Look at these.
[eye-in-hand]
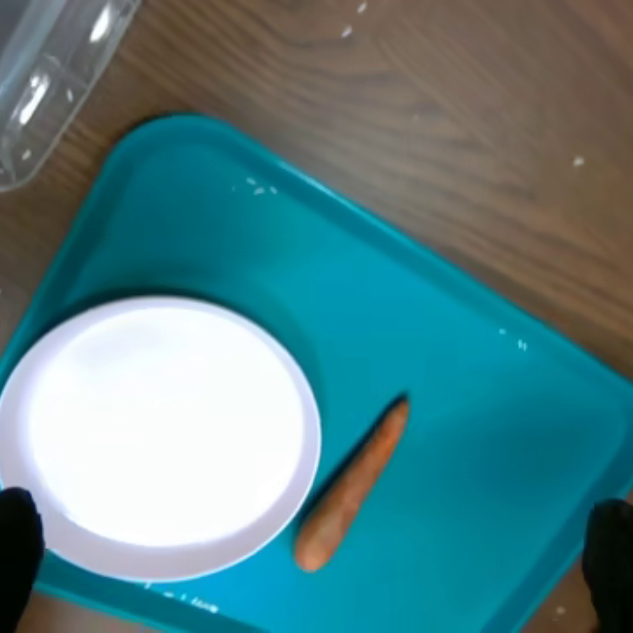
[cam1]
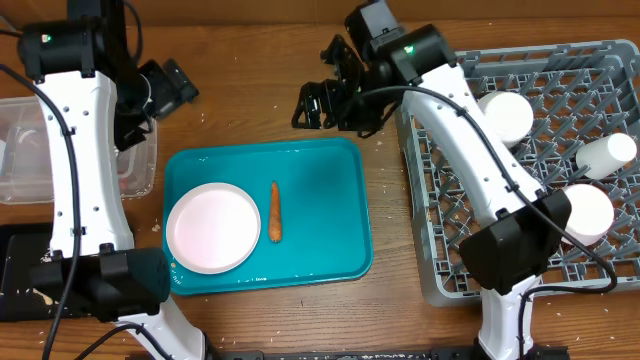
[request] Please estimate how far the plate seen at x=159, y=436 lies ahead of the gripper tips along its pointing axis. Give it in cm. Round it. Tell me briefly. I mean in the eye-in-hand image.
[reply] 21 centimeters ahead.
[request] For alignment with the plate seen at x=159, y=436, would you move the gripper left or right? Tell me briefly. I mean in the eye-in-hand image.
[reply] For the plate seen at x=159, y=436, it's left.
